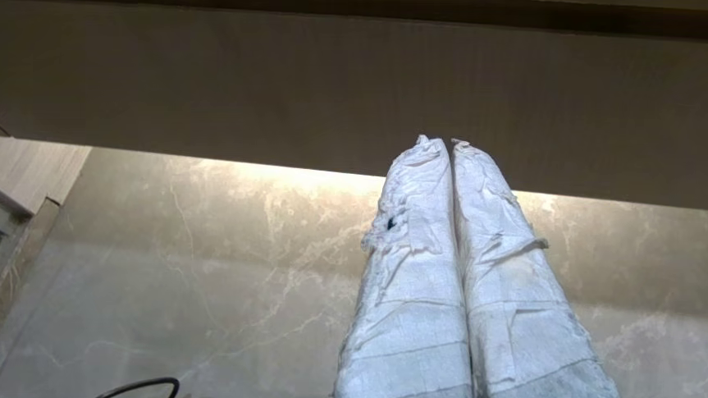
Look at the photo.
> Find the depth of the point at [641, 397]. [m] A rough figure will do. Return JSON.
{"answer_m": 0.63}
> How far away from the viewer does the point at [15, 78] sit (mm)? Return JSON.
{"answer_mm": 630}
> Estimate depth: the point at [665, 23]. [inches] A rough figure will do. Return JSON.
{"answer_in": 15}
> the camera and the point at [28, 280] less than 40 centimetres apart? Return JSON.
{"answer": false}
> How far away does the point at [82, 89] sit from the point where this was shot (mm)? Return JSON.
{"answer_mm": 619}
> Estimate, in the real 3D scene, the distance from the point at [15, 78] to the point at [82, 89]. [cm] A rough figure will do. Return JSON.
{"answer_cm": 8}
